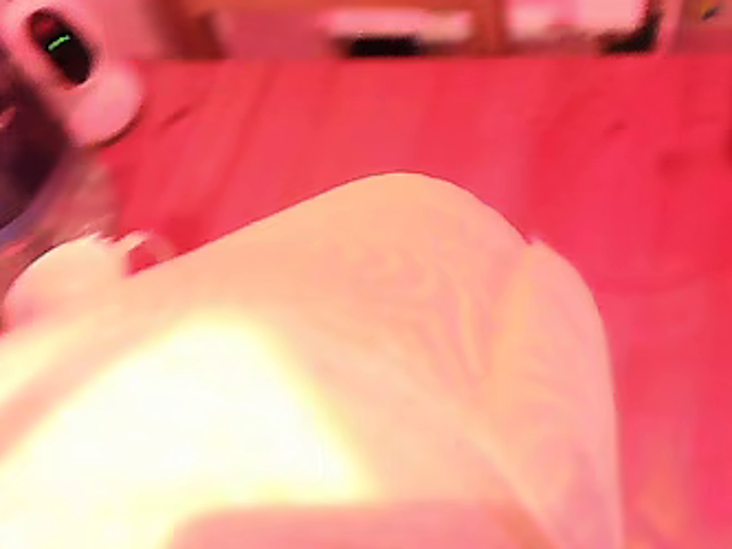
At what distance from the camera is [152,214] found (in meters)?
0.812

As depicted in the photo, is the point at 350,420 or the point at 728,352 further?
the point at 728,352

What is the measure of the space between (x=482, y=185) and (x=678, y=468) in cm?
26.7

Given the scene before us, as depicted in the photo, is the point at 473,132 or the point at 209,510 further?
the point at 473,132

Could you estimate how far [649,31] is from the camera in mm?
1407

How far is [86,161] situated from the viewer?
2.579 ft

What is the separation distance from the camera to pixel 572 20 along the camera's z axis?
1.357 m

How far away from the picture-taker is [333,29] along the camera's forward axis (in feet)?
4.441

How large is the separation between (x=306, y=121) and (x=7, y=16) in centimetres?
23.1

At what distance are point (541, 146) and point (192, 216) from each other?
27.4 cm

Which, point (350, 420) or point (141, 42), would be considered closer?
point (350, 420)

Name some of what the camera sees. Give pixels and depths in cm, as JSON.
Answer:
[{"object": "paper towel roll", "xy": [302, 422], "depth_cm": 9.2}]

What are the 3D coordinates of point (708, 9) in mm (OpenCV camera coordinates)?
(599, -461, 1751)

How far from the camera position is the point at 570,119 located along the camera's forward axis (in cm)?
74.3

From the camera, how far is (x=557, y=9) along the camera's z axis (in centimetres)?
137.7

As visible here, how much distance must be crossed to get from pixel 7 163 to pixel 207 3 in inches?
13.76

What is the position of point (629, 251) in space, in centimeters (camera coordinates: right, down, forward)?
(17.6, -1.6, 65.7)

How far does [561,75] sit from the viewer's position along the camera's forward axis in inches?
30.45
